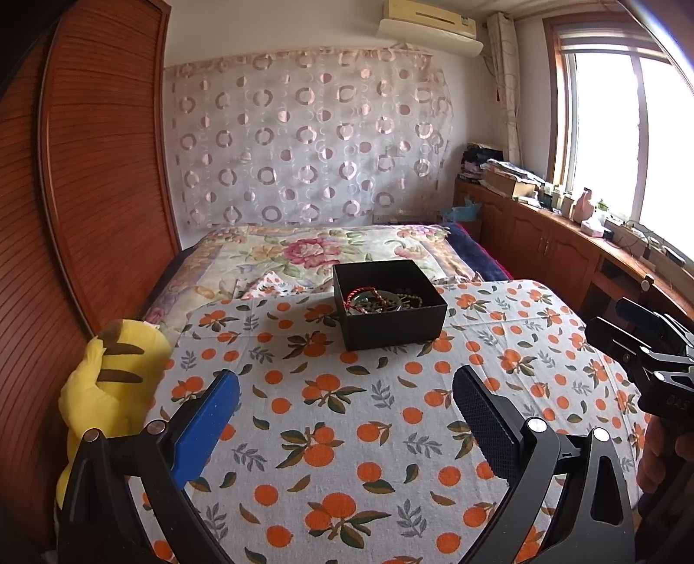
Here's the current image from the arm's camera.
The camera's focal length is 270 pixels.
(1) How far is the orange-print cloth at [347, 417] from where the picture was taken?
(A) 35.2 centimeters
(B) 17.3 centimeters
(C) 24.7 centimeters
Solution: C
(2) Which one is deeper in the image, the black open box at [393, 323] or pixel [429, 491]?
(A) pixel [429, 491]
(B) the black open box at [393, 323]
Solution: B
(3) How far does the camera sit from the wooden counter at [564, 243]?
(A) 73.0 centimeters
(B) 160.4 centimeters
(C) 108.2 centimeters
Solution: C
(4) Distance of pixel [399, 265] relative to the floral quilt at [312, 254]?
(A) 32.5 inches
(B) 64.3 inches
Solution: A
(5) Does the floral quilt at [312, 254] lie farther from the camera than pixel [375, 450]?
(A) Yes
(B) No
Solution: A
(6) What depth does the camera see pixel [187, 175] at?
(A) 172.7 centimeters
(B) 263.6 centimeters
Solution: A
